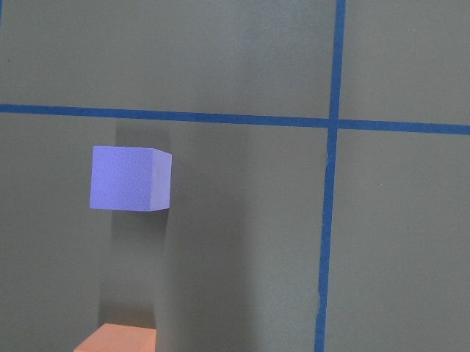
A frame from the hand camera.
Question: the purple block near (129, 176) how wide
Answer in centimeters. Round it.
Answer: 8

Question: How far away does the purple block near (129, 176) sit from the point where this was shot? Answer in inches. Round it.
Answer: 13

